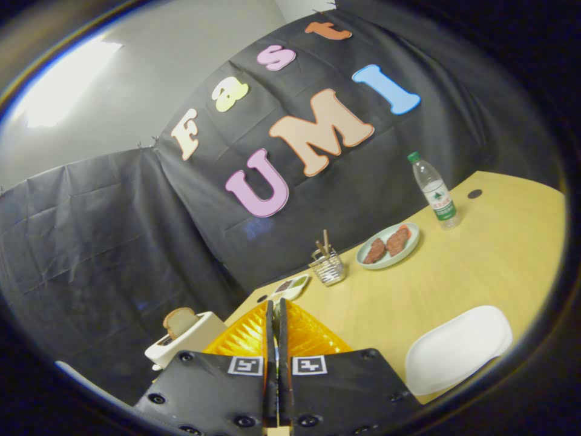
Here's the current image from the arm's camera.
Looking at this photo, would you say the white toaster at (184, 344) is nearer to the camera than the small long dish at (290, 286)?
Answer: yes
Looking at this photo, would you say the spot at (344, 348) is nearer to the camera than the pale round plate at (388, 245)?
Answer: yes
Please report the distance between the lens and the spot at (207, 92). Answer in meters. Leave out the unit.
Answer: 0.926
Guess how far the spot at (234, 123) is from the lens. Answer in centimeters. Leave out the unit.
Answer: 91.6
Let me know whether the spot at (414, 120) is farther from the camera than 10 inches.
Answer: yes
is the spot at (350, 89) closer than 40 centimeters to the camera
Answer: no
